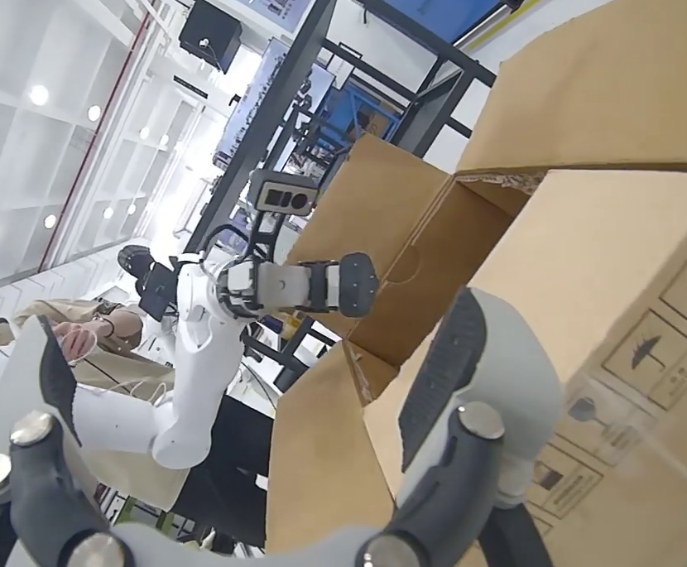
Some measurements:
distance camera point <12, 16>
approx. 287.0 cm
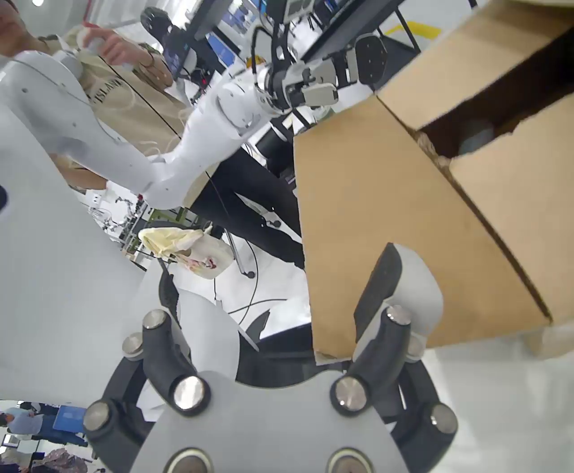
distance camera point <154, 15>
approx. 103.9 cm
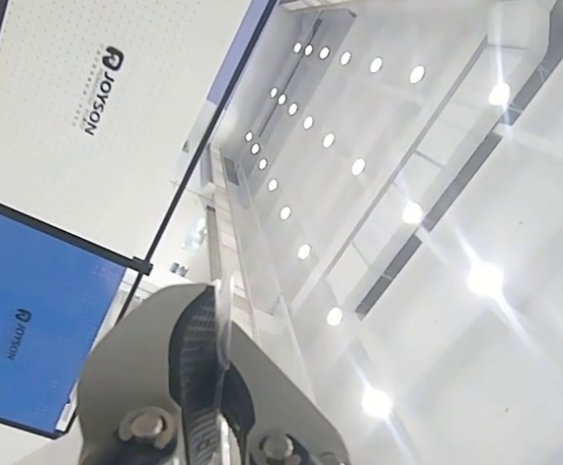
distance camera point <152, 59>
approx. 220.9 cm
